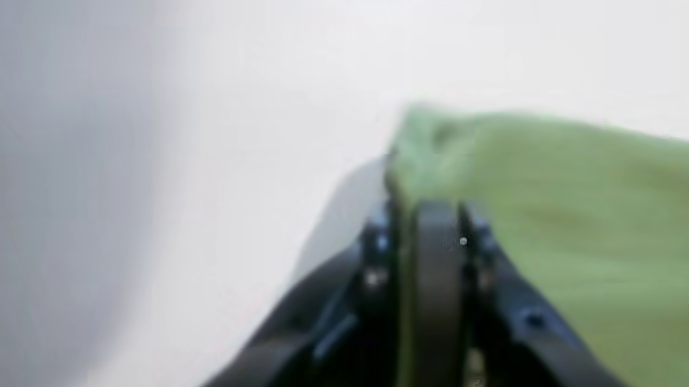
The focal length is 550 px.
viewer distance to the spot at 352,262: 9.9 centimeters
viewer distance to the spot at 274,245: 16.5 centimeters
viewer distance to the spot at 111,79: 17.8 centimeters
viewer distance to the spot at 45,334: 15.1 centimeters
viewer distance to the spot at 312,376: 7.7 centimeters
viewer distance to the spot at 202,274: 16.0 centimeters
